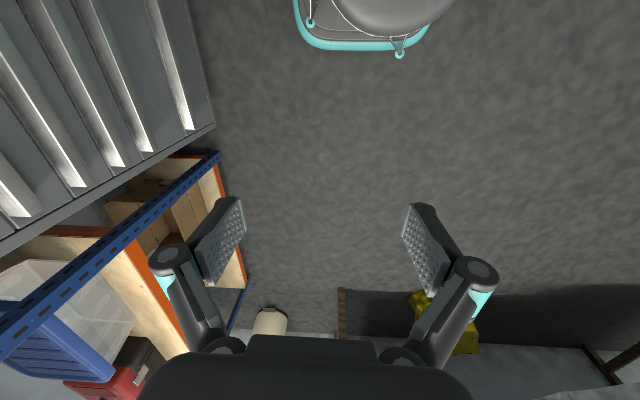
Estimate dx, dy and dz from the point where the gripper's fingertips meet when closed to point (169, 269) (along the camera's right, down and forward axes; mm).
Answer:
(-60, 17, -50)

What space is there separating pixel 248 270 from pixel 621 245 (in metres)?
2.152

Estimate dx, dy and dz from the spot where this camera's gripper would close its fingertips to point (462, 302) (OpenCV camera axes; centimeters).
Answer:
(4.9, 2.8, -5.5)

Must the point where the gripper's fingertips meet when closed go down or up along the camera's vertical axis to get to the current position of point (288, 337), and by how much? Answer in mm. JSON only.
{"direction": "down", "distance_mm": 26}

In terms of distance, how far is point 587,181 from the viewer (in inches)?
40.72

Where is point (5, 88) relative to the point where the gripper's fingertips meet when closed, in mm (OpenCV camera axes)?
(-480, -179, 205)

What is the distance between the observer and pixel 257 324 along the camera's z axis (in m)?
1.638

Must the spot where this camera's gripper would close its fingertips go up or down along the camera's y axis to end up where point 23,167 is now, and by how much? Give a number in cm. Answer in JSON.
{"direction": "up", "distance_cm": 6.3}

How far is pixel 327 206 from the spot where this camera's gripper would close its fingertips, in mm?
1053

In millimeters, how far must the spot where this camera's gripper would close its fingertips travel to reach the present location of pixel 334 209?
1063

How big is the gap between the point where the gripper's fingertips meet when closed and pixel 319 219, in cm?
110.6

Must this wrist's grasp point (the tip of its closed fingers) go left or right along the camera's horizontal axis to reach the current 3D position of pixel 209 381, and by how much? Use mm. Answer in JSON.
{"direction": "left", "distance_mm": 24}

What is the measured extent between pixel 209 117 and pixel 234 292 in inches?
49.65

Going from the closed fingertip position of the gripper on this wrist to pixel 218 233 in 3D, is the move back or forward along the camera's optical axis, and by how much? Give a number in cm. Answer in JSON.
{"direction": "back", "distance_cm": 2.8}

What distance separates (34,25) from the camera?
0.376 metres

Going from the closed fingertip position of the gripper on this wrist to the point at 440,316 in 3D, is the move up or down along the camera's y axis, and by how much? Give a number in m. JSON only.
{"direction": "down", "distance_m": 0.028}

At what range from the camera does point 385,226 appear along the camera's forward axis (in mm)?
1240

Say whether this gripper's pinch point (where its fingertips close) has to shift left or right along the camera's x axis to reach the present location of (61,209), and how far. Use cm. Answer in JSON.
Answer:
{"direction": "left", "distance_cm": 48.9}

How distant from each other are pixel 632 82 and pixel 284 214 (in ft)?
4.877

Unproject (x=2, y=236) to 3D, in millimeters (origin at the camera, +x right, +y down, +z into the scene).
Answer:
(-492, 57, 348)
